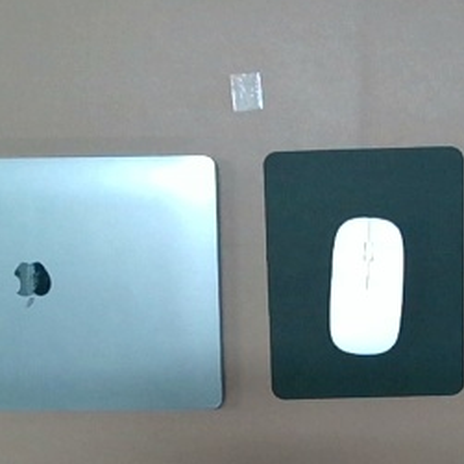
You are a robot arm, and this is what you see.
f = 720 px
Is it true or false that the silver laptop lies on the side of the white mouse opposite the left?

False.

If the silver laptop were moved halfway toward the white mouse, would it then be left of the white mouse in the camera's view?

Yes.

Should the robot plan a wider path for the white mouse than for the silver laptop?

No.

